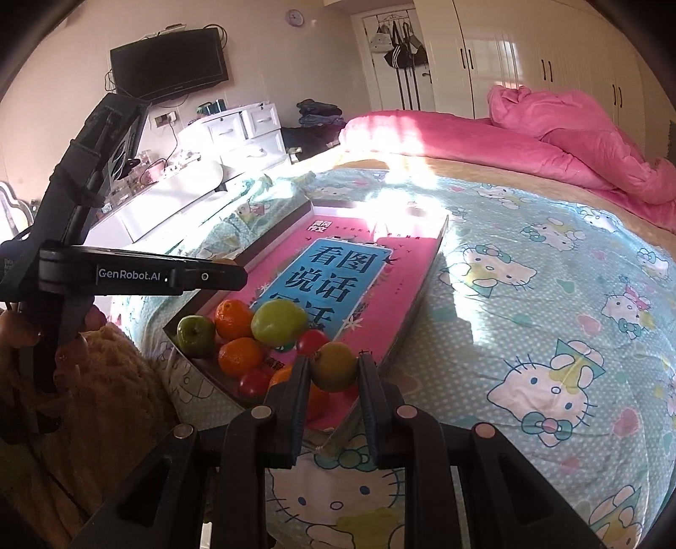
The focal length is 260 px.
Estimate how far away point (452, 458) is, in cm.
6.1
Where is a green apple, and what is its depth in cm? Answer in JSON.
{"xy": [195, 332], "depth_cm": 20.5}
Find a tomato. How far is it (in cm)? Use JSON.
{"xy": [311, 340], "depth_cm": 20.1}
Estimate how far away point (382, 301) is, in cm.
24.6
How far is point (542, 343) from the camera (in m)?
0.17
